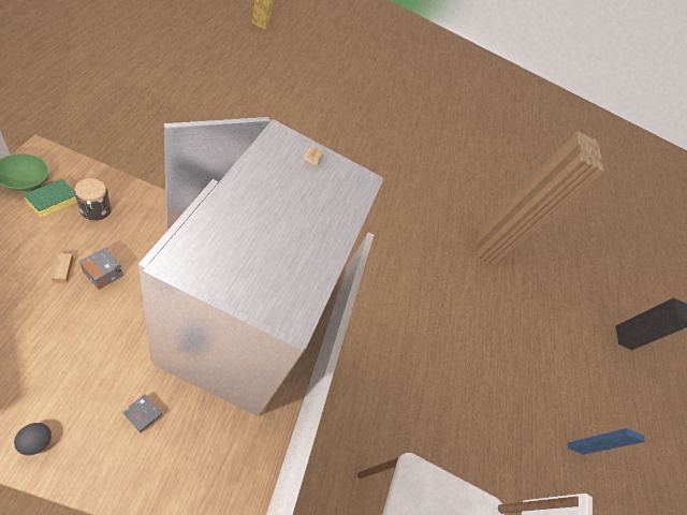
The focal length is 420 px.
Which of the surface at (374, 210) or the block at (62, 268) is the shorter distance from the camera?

the block at (62, 268)

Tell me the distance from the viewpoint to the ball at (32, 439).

0.900 meters

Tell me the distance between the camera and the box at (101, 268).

1.148 meters

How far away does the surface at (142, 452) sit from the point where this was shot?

1.005 meters

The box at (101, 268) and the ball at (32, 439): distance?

0.435 meters

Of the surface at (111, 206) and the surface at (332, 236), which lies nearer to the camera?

the surface at (332, 236)

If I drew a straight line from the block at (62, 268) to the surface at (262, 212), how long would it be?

0.669 meters

